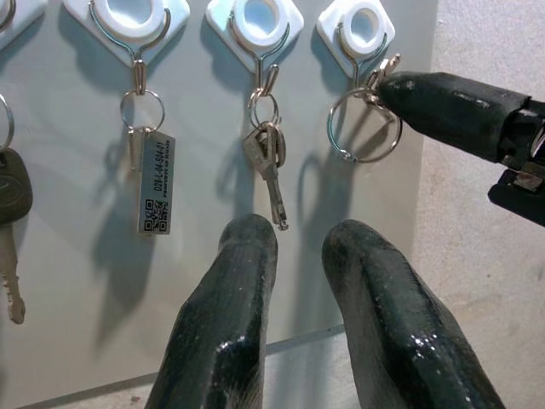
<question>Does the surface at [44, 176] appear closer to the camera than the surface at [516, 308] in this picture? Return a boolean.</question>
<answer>True</answer>
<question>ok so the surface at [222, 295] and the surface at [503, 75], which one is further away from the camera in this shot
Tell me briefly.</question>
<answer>the surface at [503, 75]</answer>
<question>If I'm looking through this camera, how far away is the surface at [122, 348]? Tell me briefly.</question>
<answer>That's 190 mm.</answer>
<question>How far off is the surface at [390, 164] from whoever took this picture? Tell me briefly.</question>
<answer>It's 232 mm away.</answer>
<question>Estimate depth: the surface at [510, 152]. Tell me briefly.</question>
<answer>Roughly 149 mm.</answer>
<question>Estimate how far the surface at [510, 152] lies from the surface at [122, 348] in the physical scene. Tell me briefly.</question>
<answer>My estimate is 215 mm.</answer>
